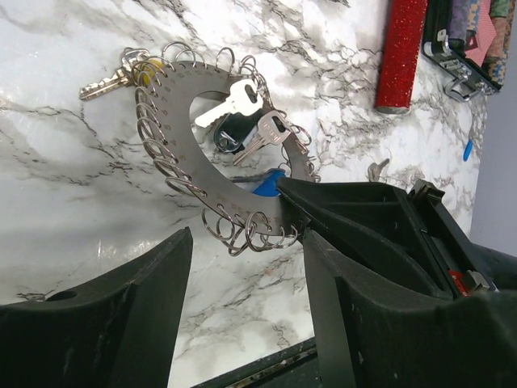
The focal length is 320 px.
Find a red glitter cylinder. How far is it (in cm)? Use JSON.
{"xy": [399, 56], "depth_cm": 37.2}
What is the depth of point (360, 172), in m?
0.40
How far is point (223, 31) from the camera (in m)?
0.24
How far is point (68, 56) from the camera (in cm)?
18.1
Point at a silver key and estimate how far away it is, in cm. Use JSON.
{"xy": [123, 77], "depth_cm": 19.9}
